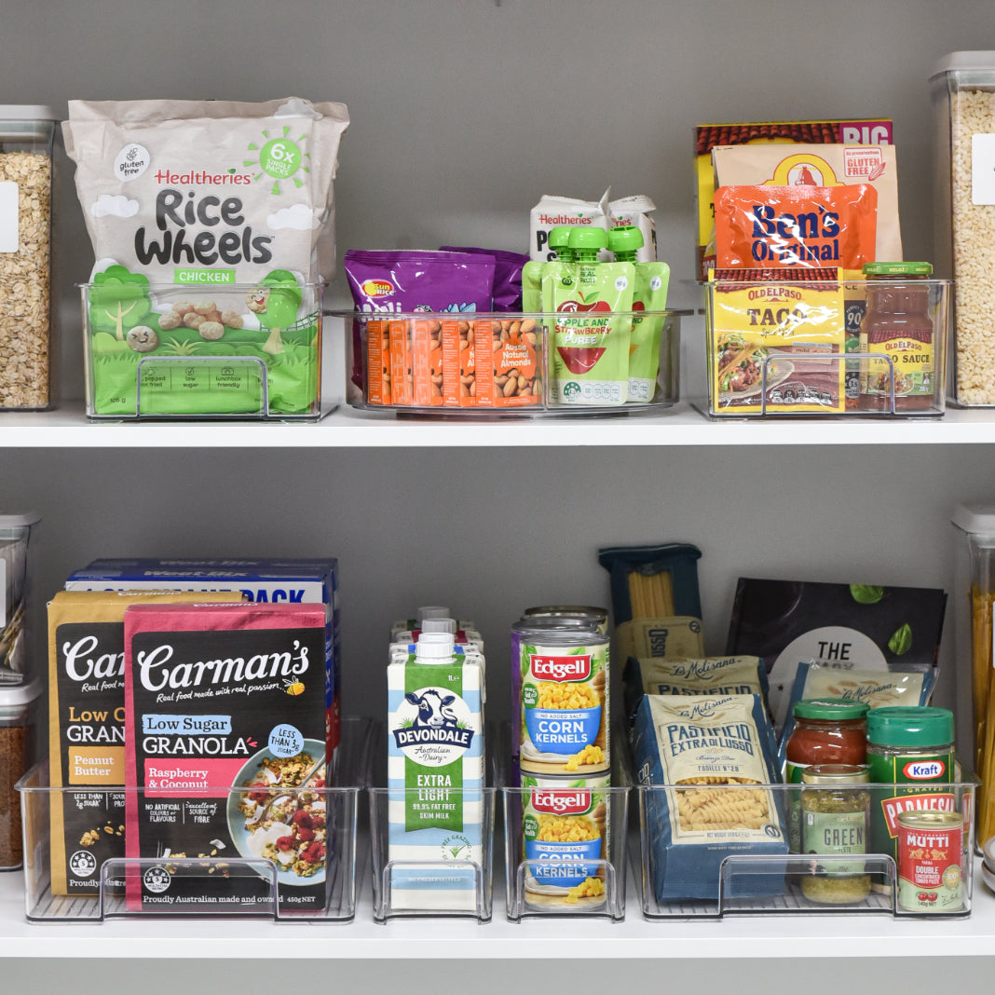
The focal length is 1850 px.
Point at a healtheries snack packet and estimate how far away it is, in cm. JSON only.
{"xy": [206, 250], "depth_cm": 152.1}
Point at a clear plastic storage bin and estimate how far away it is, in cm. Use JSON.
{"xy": [202, 868], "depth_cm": 146.7}
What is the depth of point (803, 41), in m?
1.709
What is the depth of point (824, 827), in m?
1.477
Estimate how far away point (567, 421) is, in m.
1.496
